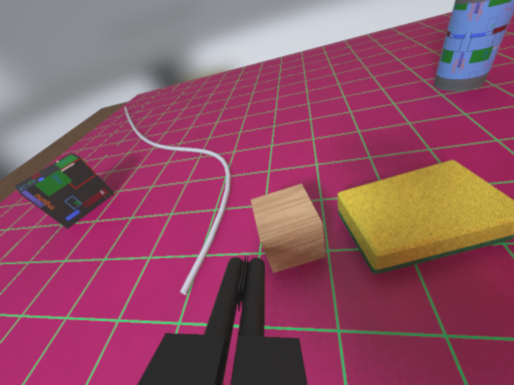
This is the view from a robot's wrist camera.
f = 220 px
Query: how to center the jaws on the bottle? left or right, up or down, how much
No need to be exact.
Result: 24 cm right, 18 cm up
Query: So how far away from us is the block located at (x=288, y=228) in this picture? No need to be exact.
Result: 15 cm
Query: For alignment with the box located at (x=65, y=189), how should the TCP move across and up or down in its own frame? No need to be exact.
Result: 23 cm left, 2 cm up
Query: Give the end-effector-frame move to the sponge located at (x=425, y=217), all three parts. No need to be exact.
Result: 11 cm right, 2 cm up, 2 cm forward
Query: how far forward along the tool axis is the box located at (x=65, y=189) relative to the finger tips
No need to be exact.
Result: 14 cm
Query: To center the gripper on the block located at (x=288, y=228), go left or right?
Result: Right
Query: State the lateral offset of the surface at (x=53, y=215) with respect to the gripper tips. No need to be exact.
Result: 24 cm left
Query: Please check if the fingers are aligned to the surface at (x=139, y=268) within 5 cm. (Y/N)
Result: N
